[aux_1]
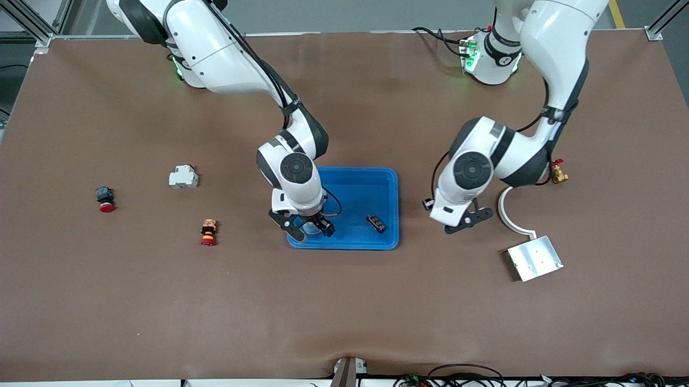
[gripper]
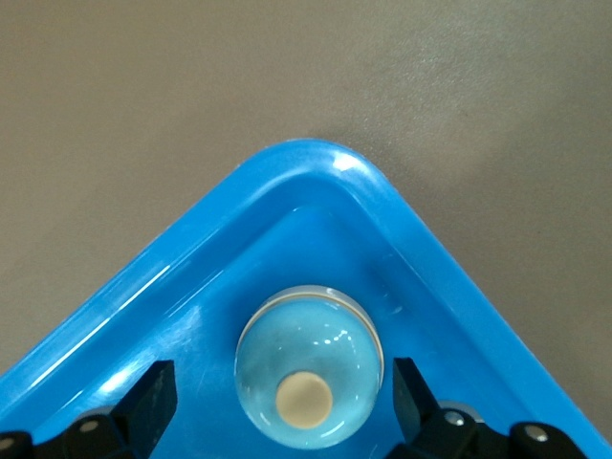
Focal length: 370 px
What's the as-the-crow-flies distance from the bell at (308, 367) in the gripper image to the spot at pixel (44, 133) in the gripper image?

0.166 m

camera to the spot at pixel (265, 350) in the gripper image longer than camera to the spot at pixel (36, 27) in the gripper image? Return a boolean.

false

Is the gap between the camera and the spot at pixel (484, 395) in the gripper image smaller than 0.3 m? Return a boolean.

true

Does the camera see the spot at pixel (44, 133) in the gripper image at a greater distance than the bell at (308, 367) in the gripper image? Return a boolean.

true

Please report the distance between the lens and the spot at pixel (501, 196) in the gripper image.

0.166 m

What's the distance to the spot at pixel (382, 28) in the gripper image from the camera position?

0.165 m

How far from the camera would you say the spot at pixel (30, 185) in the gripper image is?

0.180 m

